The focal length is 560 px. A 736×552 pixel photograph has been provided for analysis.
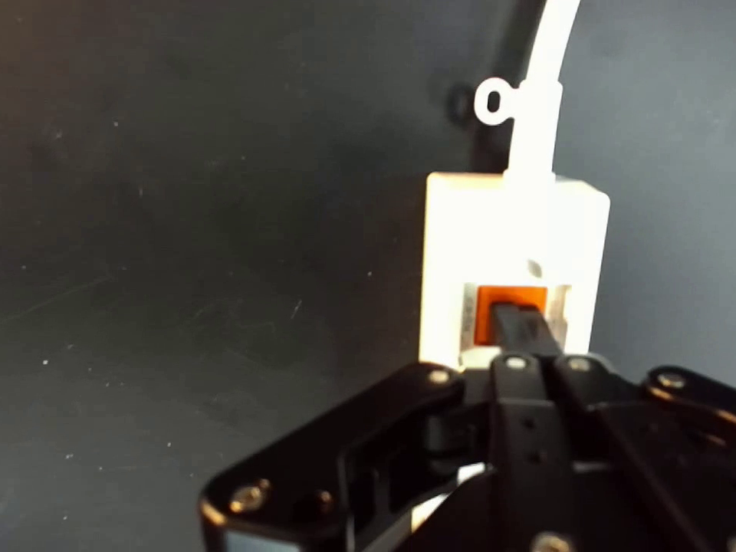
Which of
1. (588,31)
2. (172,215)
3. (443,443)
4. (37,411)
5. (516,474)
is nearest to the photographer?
(516,474)

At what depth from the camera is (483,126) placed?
0.19 m

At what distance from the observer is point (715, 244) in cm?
19.9

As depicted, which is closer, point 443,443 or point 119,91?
point 443,443

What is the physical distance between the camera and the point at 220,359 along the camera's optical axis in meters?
0.22

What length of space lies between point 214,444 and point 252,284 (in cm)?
7.0

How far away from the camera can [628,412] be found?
9.8 cm

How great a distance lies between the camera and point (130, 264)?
0.673ft

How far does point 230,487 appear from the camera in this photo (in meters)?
0.09

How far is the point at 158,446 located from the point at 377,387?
147 millimetres

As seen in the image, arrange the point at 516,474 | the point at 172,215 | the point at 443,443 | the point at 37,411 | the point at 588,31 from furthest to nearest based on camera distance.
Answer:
the point at 37,411, the point at 172,215, the point at 588,31, the point at 443,443, the point at 516,474

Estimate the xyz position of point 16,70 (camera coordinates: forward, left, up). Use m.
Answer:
(0.185, 0.108, 0.064)

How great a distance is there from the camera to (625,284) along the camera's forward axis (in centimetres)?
20.5

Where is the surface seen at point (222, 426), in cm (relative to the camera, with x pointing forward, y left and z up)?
(22.6, 5.6, -5.9)

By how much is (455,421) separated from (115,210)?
0.14 m

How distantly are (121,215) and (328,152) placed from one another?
0.242 ft

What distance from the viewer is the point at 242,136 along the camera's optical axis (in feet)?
0.62

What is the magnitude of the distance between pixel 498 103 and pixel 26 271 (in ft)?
0.56

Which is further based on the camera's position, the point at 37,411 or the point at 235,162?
the point at 37,411

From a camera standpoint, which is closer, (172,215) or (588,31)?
(588,31)

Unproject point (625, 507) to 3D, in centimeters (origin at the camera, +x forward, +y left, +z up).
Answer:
(8.4, -4.0, -3.6)

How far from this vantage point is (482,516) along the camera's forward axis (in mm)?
83
